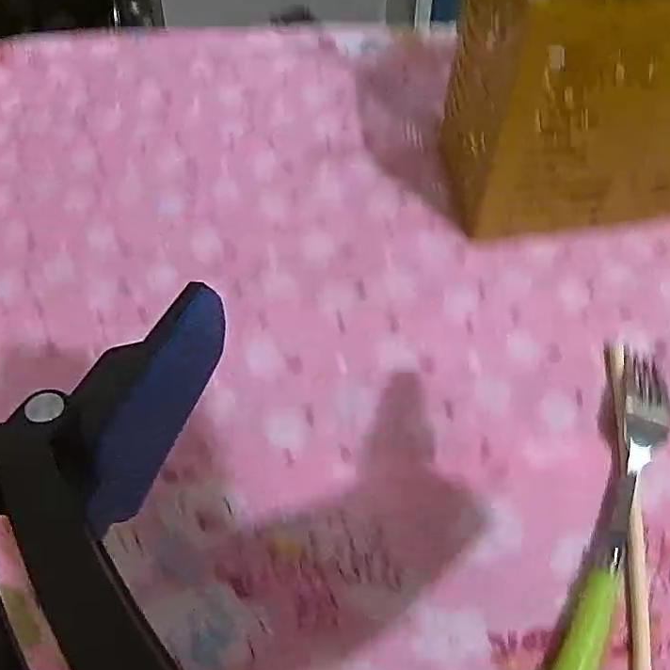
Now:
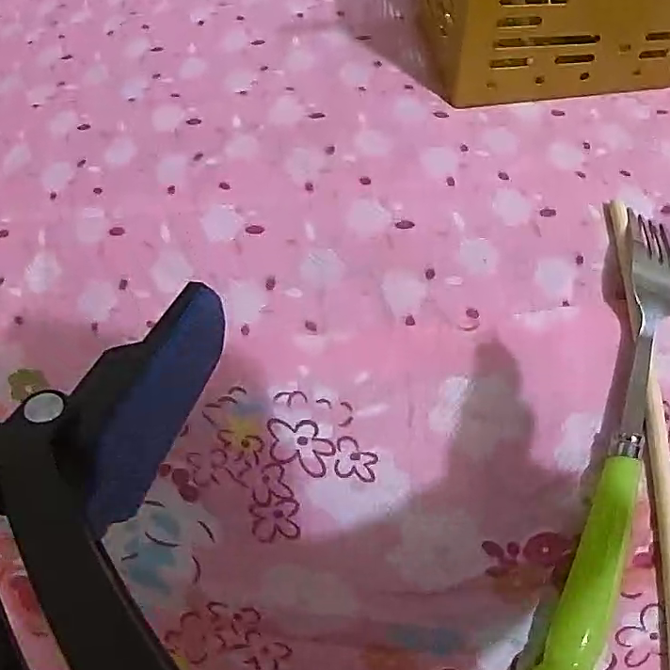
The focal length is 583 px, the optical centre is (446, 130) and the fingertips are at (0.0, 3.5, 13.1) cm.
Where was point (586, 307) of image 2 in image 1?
[583, 441]
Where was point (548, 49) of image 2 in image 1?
[562, 190]
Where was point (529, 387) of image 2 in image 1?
[530, 511]
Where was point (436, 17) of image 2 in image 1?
[457, 146]
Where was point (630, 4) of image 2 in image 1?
[641, 152]
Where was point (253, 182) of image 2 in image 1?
[290, 319]
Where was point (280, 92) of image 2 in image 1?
[312, 224]
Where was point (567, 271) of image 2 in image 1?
[569, 407]
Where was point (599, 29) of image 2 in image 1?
[612, 172]
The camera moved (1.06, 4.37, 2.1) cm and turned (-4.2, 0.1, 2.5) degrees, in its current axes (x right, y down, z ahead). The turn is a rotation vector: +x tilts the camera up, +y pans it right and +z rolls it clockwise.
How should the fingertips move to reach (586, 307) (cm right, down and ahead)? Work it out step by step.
Same point in image 1: (583, 441)
Lens distortion: too large to triangulate
Estimated depth ≈ 18.5 cm
Right of the camera ≈ 4.7 cm
Down from the camera ≈ 5.9 cm
Offset = (right, down, depth) - fingertips = (4.7, 5.9, 18.5) - (0.0, 3.5, 13.1) = (4.7, 2.4, 5.4) cm
Between the fingers? no
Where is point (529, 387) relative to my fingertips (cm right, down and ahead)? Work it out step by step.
Same point in image 1: (530, 511)
Lens distortion: too large to triangulate
Estimated depth ≈ 16.2 cm
Right of the camera ≈ 2.5 cm
Down from the camera ≈ 7.7 cm
Offset = (right, down, depth) - fingertips = (2.5, 7.7, 16.2) - (0.0, 3.5, 13.1) = (2.5, 4.2, 3.1) cm
Between the fingers? no
